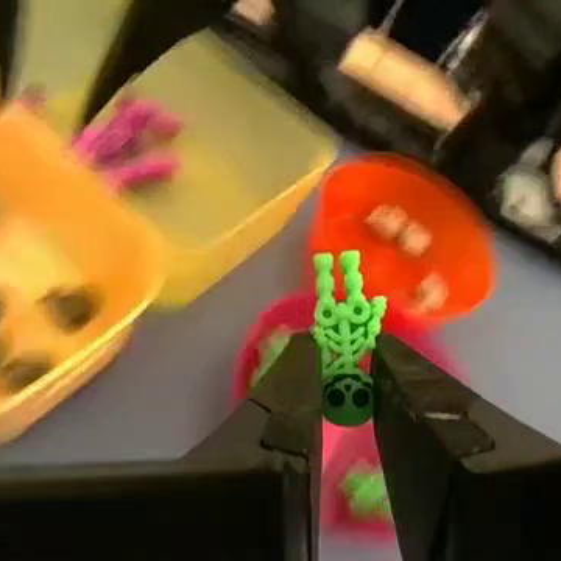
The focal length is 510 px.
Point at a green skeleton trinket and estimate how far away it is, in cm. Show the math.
Position in the image: (345, 331)
Edge pixels: (340, 424), (352, 250)
Size in the image = sqrt((352 - 340)^2 + (424 - 250)^2) = 174 px
Actual size: about 3.7 cm
Distance = focal length * actual size / size in the image = 510 * 3.7 / 174 = 10.8 cm
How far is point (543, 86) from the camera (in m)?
0.32
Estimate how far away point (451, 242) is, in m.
0.34
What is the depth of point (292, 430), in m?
0.07
